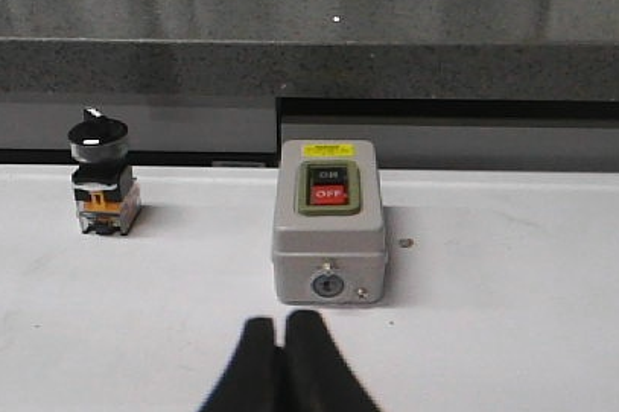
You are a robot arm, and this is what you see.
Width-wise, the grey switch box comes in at 5.5 cm.
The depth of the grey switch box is 37.3 cm.
